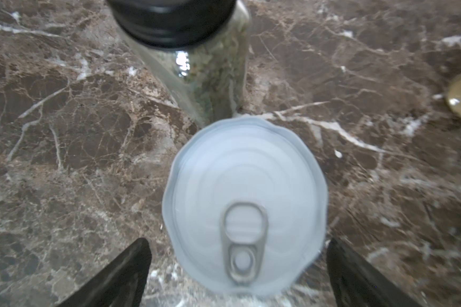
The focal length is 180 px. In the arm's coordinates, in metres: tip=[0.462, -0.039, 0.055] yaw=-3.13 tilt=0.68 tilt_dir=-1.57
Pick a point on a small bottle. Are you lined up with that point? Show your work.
Small bottle: at (185, 30)
Where the gripper would land if it went straight down: (235, 251)
Gap right in the image ≈ -0.015 m
Gap up in the image ≈ 0.074 m
Image right, in the arm's axes = (cos(yaw), sin(yaw)) = (cos(-3.13), sin(-3.13)) = (-1.000, -0.012)
Image up, in the arm's axes = (-sin(yaw), cos(yaw)) = (0.012, -1.000)
Move = gap right × image right + gap up × image up = -0.015 × (-1.000, -0.012) + 0.074 × (0.012, -1.000) = (0.016, -0.074) m
New position = tip + move = (0.462, -0.039) + (0.016, -0.074) = (0.478, -0.113) m
Distance to move = √(0.016² + (-0.074)²) = 0.076 m
Lined up (within 0.02 m)? 0.076 ≥ 0.02, so no
